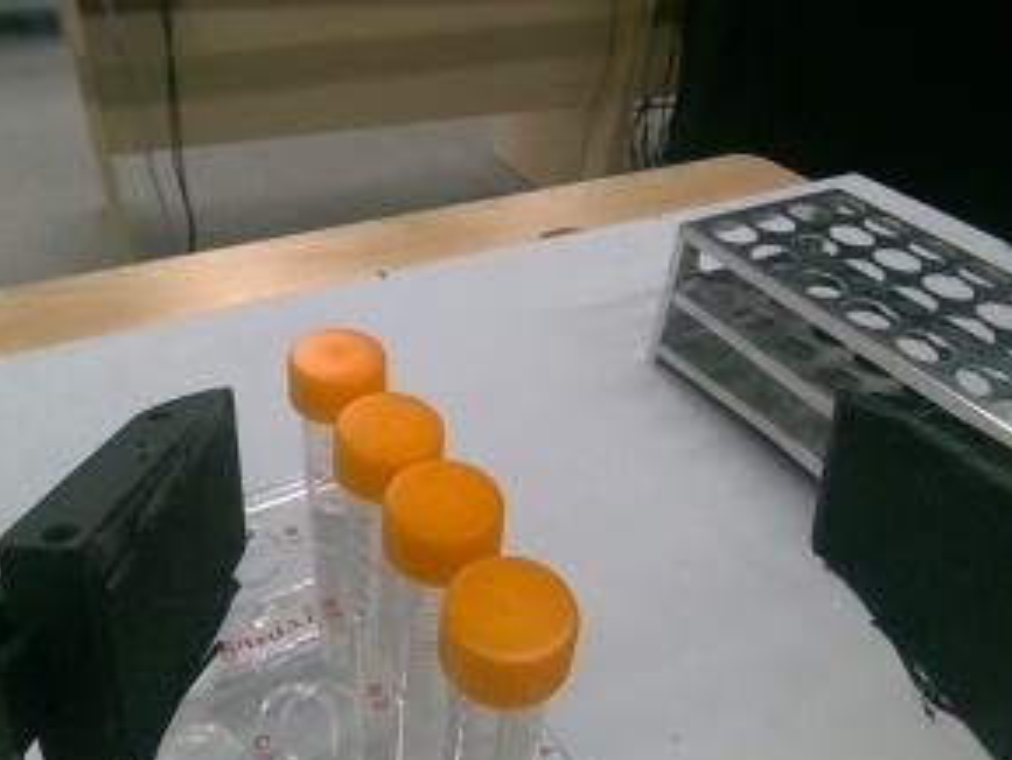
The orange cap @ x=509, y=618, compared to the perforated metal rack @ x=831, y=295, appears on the left side in the image.
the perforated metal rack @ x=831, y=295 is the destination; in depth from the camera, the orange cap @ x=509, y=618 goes farther
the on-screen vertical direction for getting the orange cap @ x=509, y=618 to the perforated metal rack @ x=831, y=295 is up
